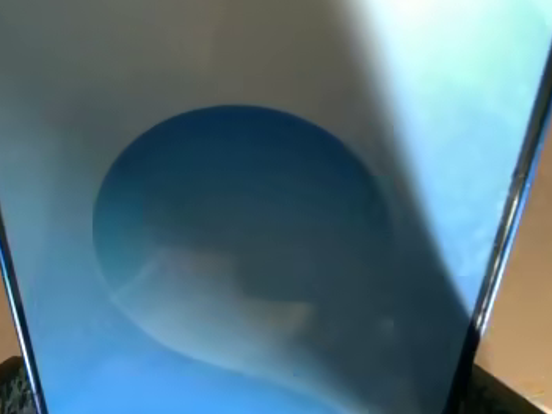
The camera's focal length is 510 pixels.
Report the horizontal and vertical correction that brings the gripper in line with the phone at pixel <259, 91>.
(A) right by 0.3 centimetres, up by 5.7 centimetres
(B) right by 0.3 centimetres, down by 5.7 centimetres
A
Please tell me the depth of the phone at pixel <259, 91> as seen from the camera.
(A) 10.3 centimetres
(B) 24.9 centimetres
(C) 6.6 centimetres
(D) 16.0 centimetres
C
